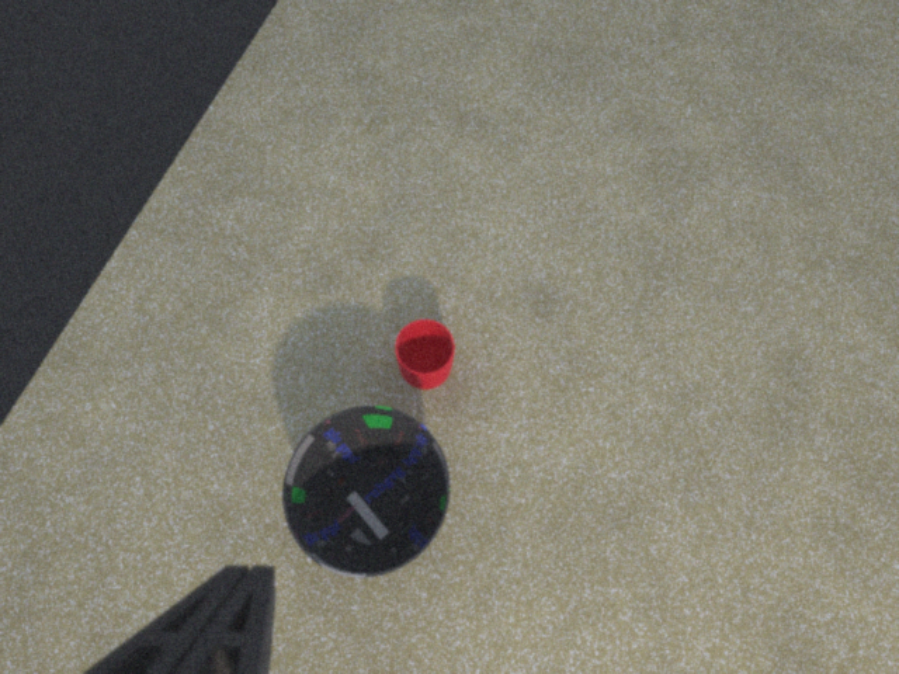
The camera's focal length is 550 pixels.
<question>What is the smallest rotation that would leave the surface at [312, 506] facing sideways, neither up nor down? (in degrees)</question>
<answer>19 deg.</answer>
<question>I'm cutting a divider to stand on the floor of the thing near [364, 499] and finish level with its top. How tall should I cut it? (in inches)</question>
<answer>3 in.</answer>
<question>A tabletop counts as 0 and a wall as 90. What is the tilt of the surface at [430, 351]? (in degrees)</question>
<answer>0 deg.</answer>
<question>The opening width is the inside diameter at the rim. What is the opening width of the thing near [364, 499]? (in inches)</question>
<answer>4 in.</answer>
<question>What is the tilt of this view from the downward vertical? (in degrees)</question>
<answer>22 deg.</answer>
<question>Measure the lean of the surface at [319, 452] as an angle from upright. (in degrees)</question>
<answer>11 deg.</answer>
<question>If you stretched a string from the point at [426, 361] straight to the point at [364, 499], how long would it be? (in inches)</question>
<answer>4 in.</answer>
